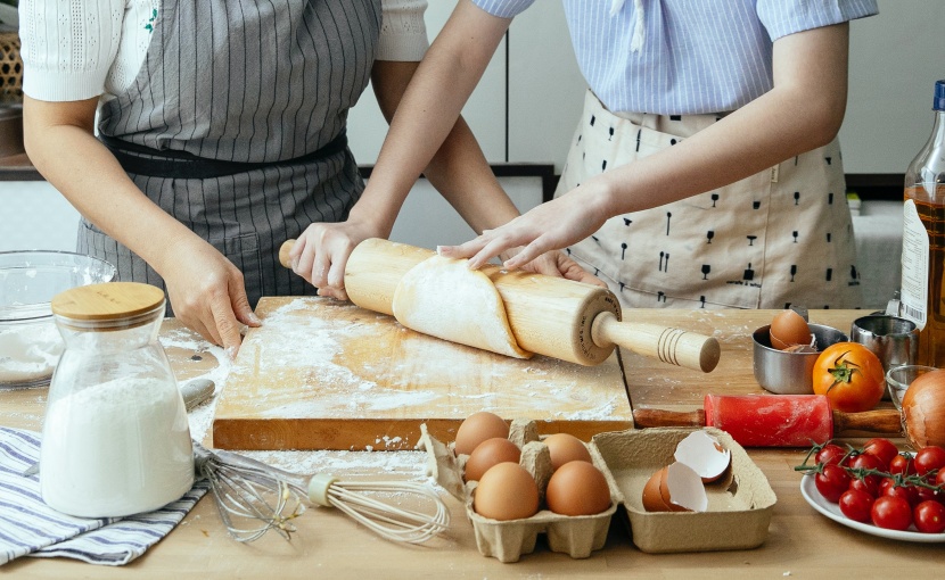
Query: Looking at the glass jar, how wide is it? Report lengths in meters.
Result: I'd say 0.10 m.
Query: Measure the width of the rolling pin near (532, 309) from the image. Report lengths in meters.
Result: Best guess: 0.07 m.
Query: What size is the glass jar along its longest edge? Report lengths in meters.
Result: I make the glass jar about 0.18 m.
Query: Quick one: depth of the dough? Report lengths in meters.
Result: 1.46 m or so.
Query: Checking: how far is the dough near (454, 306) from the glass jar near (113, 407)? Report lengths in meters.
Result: Around 0.43 m.
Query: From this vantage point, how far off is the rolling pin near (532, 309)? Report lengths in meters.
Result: About 1.42 m from the camera.
